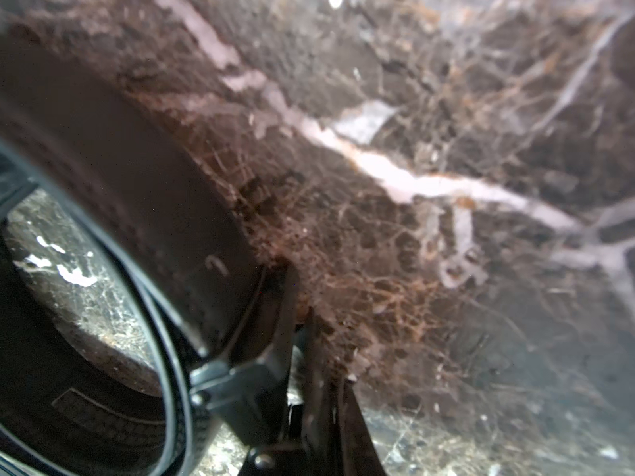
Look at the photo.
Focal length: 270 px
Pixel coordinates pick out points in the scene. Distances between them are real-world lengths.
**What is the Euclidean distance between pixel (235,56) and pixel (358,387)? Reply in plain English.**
Best guess: 0.104 m.

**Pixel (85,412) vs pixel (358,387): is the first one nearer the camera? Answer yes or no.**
no

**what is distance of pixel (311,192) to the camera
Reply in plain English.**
Roughly 0.077 m.

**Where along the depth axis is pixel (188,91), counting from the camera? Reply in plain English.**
Pixel (188,91) sits about 0.076 m away.

